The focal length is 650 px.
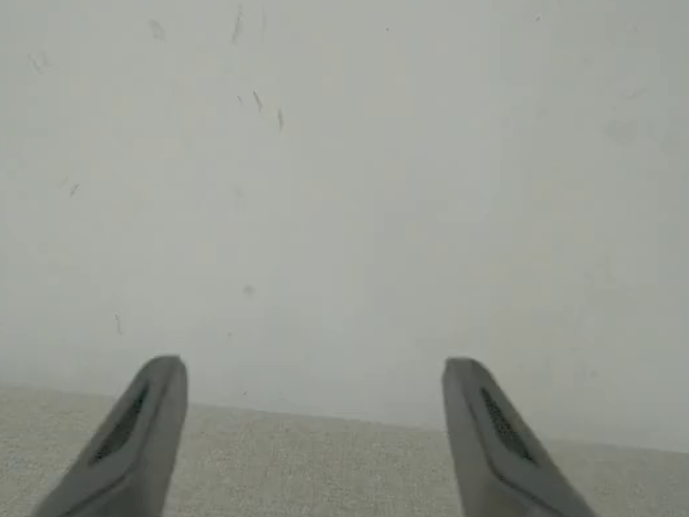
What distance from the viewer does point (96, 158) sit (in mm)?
546

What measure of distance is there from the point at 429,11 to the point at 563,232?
0.677 feet

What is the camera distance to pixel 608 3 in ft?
1.558

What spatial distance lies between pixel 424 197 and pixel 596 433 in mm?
284

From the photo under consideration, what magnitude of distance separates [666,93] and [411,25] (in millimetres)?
196

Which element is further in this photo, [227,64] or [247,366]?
[247,366]

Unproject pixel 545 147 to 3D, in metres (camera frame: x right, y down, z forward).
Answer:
(0.156, -0.086, 0.516)

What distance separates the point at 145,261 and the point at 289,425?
228mm

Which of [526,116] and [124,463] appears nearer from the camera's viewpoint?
[124,463]

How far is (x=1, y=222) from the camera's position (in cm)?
57.8

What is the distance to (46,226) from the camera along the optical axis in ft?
1.886

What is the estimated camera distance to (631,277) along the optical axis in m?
0.551

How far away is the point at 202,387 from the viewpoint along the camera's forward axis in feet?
2.039

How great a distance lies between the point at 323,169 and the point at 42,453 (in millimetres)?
297

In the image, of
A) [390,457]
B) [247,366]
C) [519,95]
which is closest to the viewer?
[390,457]

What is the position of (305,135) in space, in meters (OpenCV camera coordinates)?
(-0.032, -0.098, 0.526)

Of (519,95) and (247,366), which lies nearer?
(519,95)

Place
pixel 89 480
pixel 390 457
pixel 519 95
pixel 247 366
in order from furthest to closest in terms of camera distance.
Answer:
pixel 247 366 > pixel 519 95 > pixel 390 457 > pixel 89 480

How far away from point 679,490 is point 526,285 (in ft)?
0.652

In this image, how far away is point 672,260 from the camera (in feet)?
1.779

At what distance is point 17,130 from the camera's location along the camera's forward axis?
1.778ft

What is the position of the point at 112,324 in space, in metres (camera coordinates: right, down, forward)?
(-0.223, 0.064, 0.609)

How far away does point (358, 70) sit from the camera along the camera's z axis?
50.4cm
